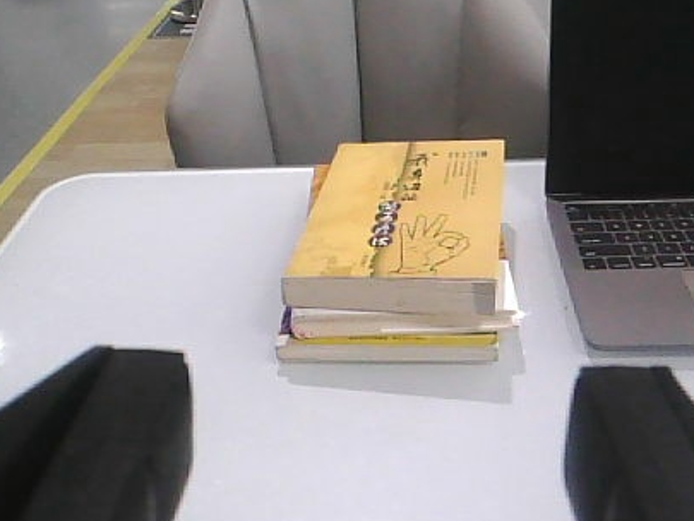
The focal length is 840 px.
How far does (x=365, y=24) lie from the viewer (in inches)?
42.15

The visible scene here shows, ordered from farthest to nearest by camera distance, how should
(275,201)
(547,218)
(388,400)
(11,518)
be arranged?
1. (275,201)
2. (547,218)
3. (388,400)
4. (11,518)

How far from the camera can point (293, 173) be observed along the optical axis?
0.834 meters

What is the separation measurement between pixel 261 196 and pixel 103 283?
17.5 centimetres

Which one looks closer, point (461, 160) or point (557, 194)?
point (461, 160)

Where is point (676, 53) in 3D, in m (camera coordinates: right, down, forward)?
(0.276, -0.173, 0.689)

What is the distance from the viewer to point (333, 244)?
60.3 cm

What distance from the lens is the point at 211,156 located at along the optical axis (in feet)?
3.351

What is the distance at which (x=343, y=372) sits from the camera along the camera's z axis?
58.3 cm

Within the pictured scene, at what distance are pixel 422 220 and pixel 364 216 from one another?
1.79 inches

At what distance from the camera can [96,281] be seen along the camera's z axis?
2.284ft

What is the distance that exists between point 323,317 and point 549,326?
0.166 m

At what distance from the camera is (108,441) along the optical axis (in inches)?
3.71

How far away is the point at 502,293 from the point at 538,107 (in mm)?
481

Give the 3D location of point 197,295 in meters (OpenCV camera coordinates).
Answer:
(-0.117, 0.027, 0.672)

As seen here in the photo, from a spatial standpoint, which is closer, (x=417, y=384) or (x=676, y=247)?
(x=417, y=384)

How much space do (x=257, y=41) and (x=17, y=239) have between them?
42.6 cm

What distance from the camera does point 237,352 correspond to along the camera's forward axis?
610 mm

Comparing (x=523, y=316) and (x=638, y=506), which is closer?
(x=638, y=506)

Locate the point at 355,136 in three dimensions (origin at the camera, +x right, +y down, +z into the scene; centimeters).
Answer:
(1.1, -16.6, 111.5)

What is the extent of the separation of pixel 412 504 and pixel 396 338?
0.131 meters

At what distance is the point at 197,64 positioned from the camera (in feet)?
3.316

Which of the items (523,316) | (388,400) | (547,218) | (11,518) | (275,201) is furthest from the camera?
(275,201)
